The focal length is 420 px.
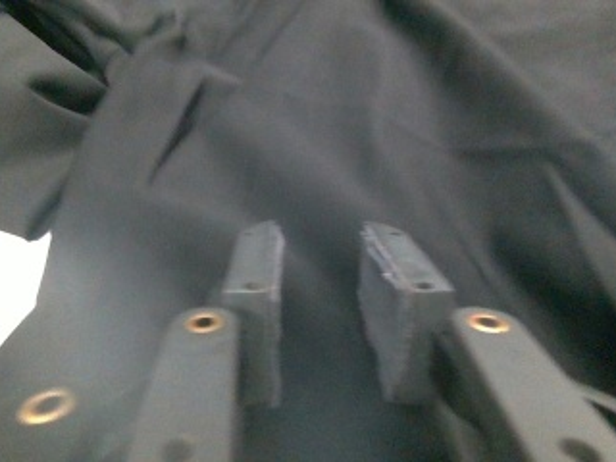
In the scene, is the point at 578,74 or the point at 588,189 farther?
the point at 578,74

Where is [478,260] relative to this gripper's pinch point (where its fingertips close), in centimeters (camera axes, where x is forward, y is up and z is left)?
(1.1, -0.2, -4.7)

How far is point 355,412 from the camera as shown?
98 mm

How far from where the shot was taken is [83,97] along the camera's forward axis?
164 millimetres

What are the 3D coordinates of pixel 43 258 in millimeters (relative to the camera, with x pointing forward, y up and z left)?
(125, -9, 83)

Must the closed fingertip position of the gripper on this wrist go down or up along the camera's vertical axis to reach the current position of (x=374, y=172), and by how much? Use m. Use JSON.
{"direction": "up", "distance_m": 0.027}

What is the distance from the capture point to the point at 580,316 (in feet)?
0.36

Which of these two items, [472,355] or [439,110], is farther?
[439,110]

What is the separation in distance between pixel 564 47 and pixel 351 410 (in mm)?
175

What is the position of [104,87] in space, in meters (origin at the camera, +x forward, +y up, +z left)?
(0.166, 0.059, 0.083)

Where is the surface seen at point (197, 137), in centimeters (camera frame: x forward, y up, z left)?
(15.9, 3.6, 4.3)

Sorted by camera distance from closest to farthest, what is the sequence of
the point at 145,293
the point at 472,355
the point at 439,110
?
the point at 472,355, the point at 145,293, the point at 439,110

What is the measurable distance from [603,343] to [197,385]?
99mm

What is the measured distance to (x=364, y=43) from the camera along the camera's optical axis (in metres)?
0.18

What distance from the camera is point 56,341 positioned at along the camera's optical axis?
10.3cm

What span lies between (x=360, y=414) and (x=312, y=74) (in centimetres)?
13.4

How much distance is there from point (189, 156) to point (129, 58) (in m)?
0.06

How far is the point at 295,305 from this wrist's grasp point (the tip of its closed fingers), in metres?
0.01

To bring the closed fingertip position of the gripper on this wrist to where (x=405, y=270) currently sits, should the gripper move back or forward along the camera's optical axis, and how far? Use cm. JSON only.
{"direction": "back", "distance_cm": 3.1}

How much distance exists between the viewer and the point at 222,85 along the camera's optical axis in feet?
0.55

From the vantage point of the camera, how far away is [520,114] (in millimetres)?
154

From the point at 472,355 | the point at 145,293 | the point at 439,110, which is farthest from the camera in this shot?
the point at 439,110

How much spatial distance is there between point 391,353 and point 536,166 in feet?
0.31

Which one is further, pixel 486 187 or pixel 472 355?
pixel 486 187

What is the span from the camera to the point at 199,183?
0.14 metres

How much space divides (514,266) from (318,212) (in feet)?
0.19

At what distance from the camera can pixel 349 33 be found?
0.615 feet
